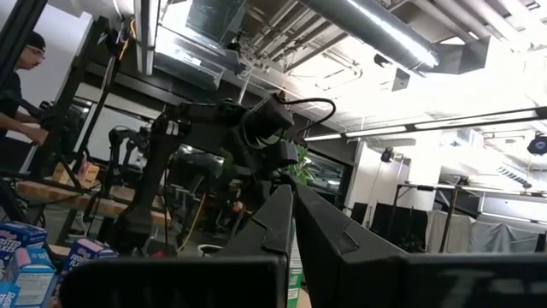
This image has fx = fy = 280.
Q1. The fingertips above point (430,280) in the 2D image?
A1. Yes.

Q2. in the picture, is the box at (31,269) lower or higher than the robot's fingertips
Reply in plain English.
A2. The box at (31,269) is lower in the picture.

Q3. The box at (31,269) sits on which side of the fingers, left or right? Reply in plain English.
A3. It's left for the box at (31,269).

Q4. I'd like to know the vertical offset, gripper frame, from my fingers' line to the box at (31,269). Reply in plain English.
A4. Go 8.7 inches down.

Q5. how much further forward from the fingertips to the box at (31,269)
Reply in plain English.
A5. About 7.7 inches, forward only.

